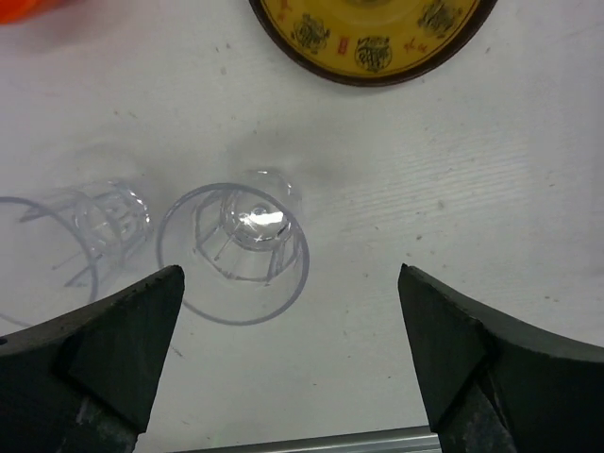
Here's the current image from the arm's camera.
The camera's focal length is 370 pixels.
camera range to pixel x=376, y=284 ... 29.5 centimeters.
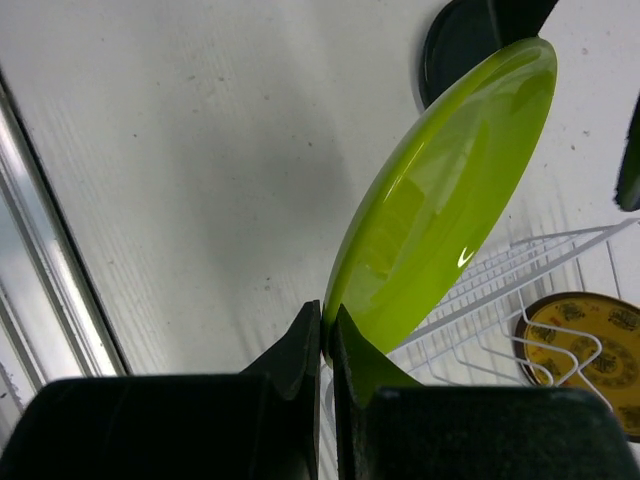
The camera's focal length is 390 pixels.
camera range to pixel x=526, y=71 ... 15.0 centimeters.
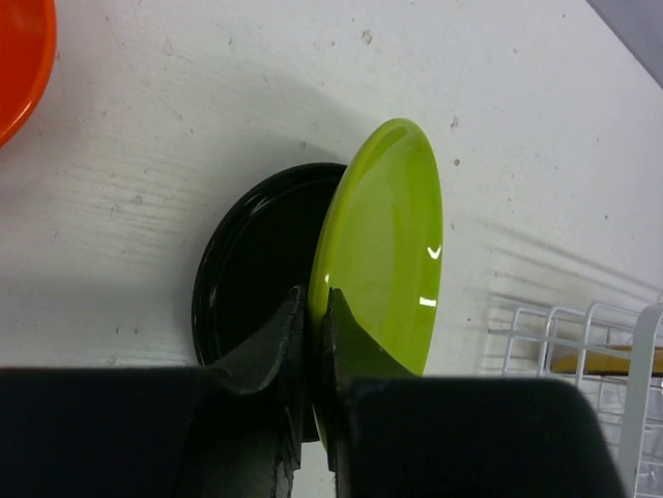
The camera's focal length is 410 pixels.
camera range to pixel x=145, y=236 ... 18.1 centimeters.
